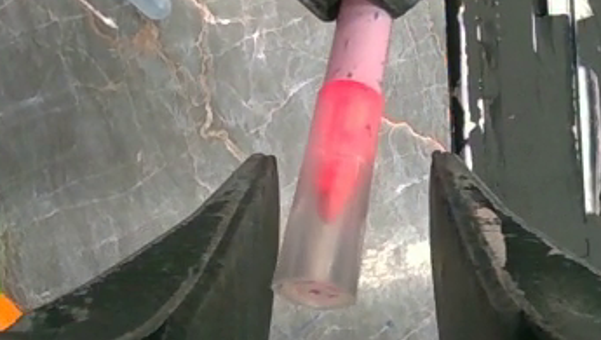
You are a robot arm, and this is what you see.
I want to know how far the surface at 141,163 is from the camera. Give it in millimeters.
Maybe 316 mm.
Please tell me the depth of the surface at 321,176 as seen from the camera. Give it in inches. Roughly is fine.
I'd estimate 5 in.
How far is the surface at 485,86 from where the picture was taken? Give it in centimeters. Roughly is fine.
Depth: 35 cm.
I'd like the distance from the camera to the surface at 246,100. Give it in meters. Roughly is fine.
About 0.32 m from the camera.
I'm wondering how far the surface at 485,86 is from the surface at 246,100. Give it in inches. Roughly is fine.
Roughly 4 in in a straight line.
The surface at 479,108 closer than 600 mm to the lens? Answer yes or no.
Yes.
